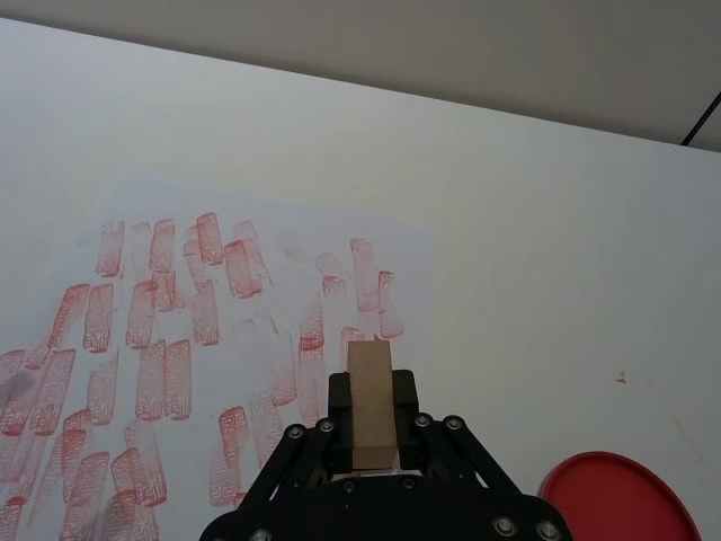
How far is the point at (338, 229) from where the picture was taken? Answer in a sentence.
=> The point at (338, 229) has a depth from the camera of 0.278 metres.
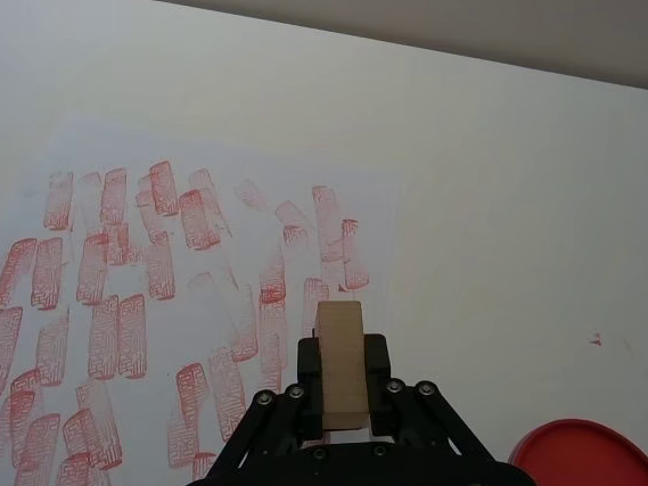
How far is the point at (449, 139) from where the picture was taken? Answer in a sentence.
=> The point at (449, 139) has a depth from the camera of 0.253 metres.
